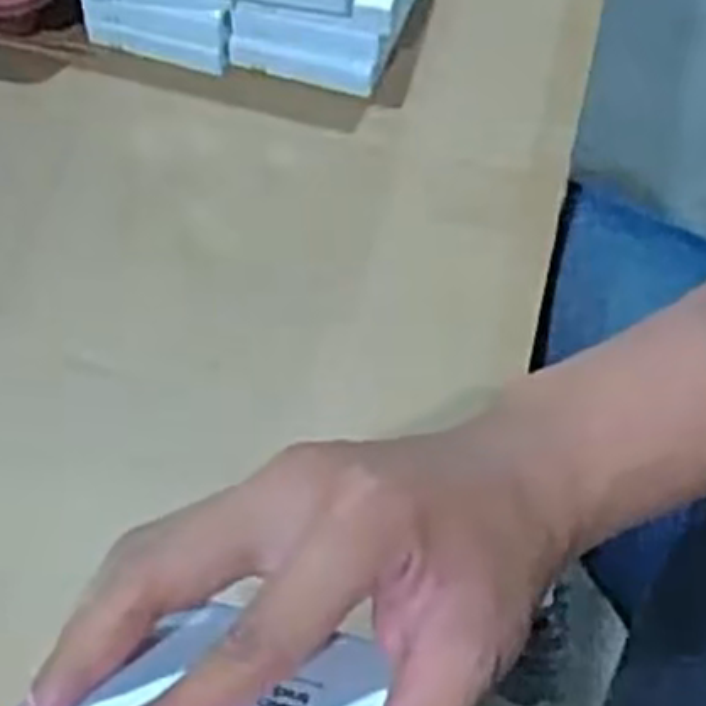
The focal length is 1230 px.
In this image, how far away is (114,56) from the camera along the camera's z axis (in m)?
0.690

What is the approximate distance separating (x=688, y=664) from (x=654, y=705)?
0.018 m

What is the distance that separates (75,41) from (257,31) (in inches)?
4.46

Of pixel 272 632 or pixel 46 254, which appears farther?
pixel 46 254

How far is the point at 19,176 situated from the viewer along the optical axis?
0.639 metres

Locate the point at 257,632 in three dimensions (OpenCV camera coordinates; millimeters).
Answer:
(-24, 71, 310)

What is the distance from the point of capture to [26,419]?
0.583 m

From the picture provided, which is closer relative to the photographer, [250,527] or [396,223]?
[250,527]

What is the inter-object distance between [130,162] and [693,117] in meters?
1.154

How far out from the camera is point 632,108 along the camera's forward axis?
1.631 m

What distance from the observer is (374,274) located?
621 mm

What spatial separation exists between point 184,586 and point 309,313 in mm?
303

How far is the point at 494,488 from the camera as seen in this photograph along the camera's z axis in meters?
0.348

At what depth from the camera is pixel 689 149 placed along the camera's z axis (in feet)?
5.392

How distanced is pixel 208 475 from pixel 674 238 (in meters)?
0.276

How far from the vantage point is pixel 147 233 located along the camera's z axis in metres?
0.632

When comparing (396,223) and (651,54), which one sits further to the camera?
(651,54)

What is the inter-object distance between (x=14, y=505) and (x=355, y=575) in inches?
11.91

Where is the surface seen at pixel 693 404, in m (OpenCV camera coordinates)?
(0.101, 0.015, 0.381)

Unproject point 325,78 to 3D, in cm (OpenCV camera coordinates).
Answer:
(-1.6, -15.1, 67.7)

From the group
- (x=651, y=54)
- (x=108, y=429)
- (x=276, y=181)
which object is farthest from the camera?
(x=651, y=54)

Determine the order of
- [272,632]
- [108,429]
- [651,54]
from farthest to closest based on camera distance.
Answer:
[651,54] → [108,429] → [272,632]

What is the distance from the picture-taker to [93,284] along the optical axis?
60.9 cm
